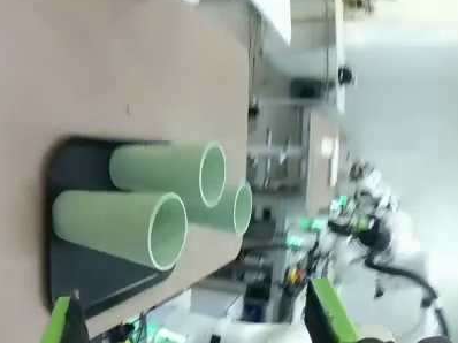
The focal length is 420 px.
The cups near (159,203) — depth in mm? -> 447
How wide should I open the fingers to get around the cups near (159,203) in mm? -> 76
